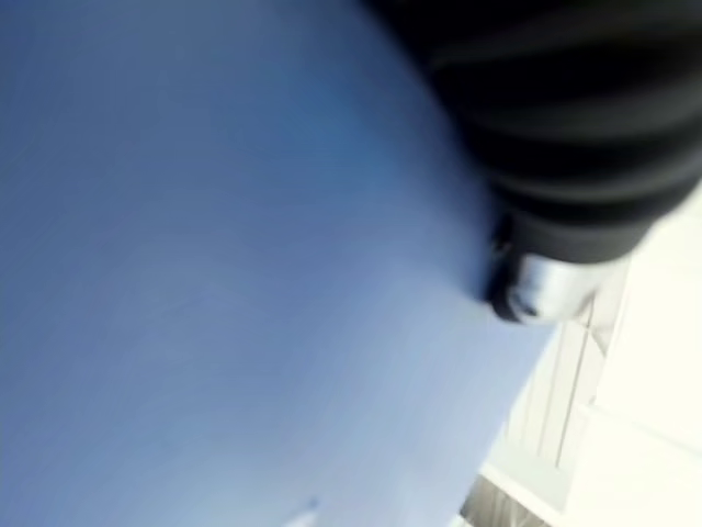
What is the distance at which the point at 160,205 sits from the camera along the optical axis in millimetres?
82

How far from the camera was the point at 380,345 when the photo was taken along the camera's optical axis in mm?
144

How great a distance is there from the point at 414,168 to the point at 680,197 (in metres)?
0.094

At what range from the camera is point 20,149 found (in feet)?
0.211

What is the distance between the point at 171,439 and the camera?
103 mm

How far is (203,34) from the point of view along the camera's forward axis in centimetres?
7.5

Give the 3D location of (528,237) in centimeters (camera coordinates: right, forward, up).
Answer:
(5.3, 10.4, 1.1)

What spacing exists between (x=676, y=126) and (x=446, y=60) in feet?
0.221

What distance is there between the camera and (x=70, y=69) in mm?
65

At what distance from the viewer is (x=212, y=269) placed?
0.307 feet

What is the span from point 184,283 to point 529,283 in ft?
0.372

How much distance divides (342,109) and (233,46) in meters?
0.034

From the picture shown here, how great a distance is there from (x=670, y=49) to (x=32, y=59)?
0.440 feet

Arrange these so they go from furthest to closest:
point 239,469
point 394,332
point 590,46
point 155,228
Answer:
point 394,332
point 239,469
point 155,228
point 590,46

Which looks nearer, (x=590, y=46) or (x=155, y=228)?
(x=590, y=46)

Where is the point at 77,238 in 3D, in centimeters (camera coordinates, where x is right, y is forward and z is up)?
(-6.4, 7.5, 0.7)

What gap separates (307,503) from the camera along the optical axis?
14.9cm

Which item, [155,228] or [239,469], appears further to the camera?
[239,469]

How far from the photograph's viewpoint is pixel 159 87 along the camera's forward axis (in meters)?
0.074

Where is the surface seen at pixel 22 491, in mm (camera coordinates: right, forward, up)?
(-87, 82, -57)

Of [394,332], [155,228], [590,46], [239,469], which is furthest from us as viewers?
[394,332]

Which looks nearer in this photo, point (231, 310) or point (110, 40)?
point (110, 40)
